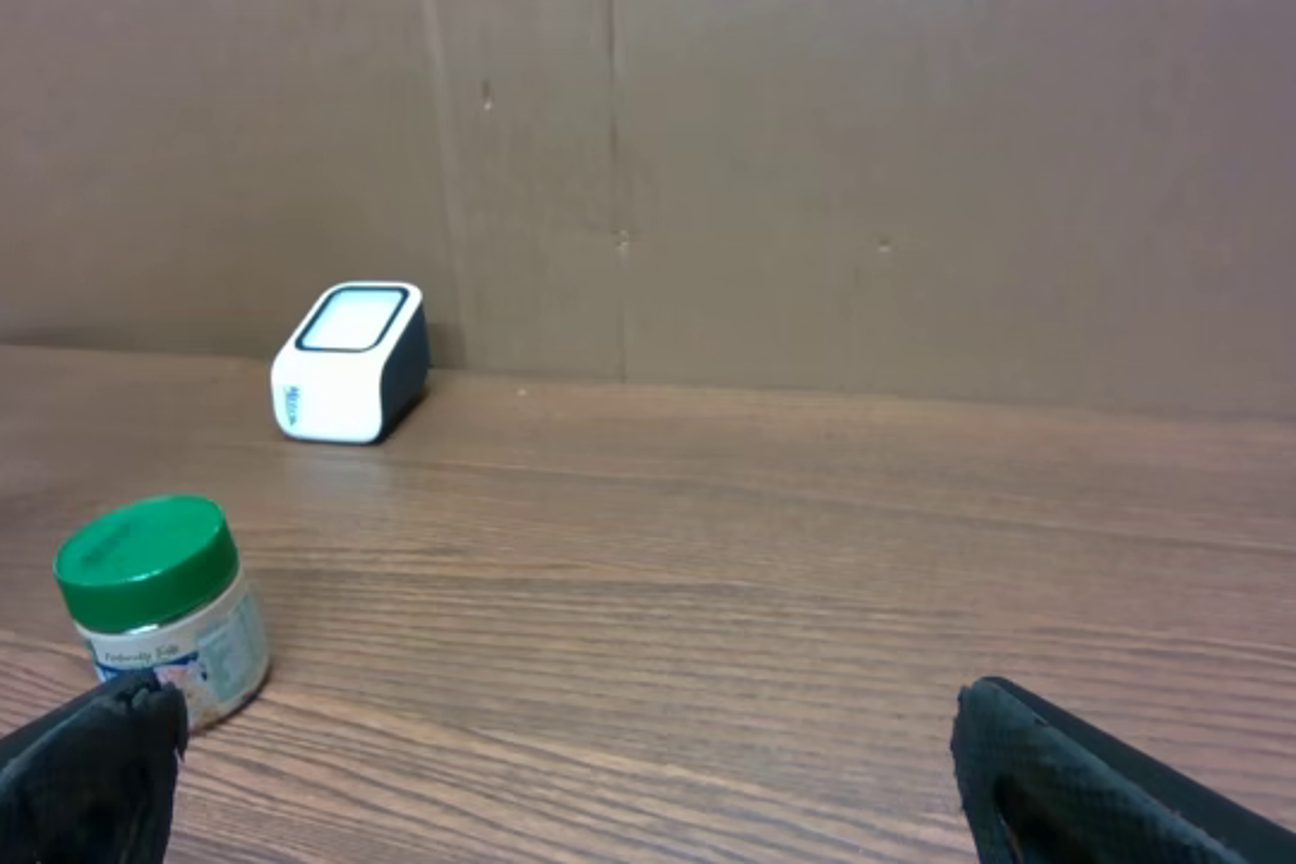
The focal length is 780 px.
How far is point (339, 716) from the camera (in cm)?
33.9
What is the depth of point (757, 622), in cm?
37.7
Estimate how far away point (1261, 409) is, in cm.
52.6
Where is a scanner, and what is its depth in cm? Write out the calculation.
Pixel: (354, 361)
Edge pixels: (272, 363), (428, 363)
Size in the image = 428 - 272 = 156 px
Physical size ≈ 11.6 cm
Distance from the camera = focal length × physical size / size in the image = 780 × 11.6 / 156 = 58.0 cm
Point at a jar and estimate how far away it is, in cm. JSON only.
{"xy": [164, 610], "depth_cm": 30.3}
